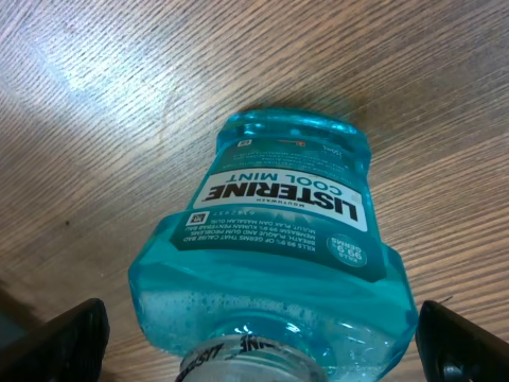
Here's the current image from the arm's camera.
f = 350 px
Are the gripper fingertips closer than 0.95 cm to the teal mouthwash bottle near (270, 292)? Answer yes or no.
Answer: no
